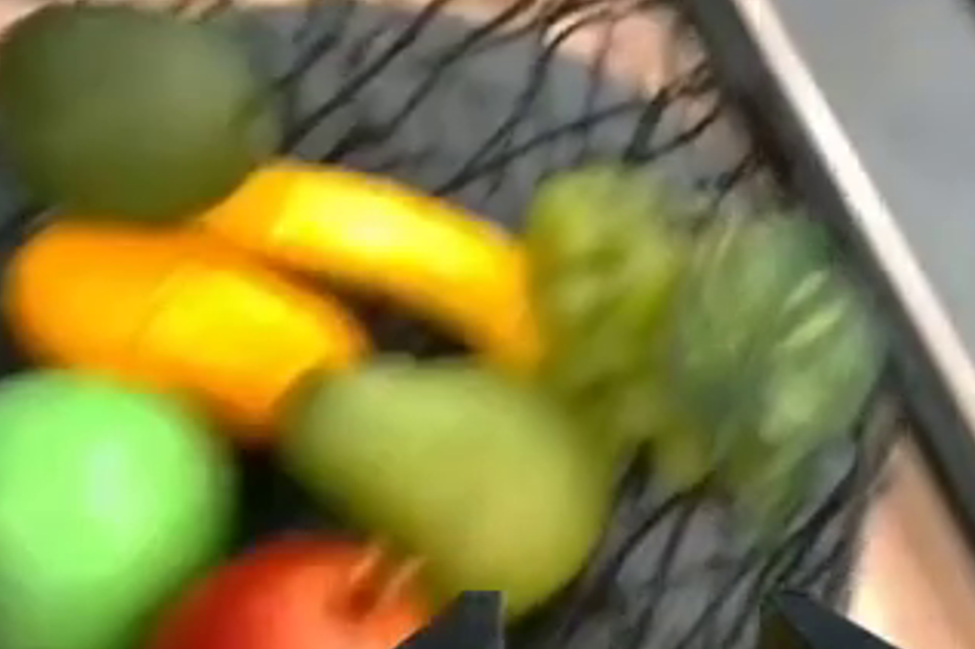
How much does the pear at (444, 453) measure along its longest side?
1) 8 centimetres 2) 16 centimetres
Answer: 1) 8 centimetres
How wide should I open the fingers to get around the pear at (444, 453)?
1) 6 centimetres 2) 9 centimetres
Answer: 1) 6 centimetres
What's the 3D distance the pear at (444, 453) to the dark red apple at (299, 613)?
1) 9 centimetres 2) 5 centimetres
Answer: 2) 5 centimetres
Say the depth of the dark red apple.
1) 12 centimetres 2) 6 centimetres 3) 24 centimetres 4) 3 centimetres
Answer: 3) 24 centimetres
